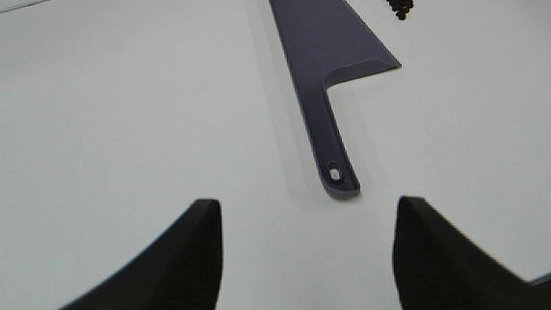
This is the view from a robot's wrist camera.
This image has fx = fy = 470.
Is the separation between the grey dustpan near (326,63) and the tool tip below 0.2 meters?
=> No.
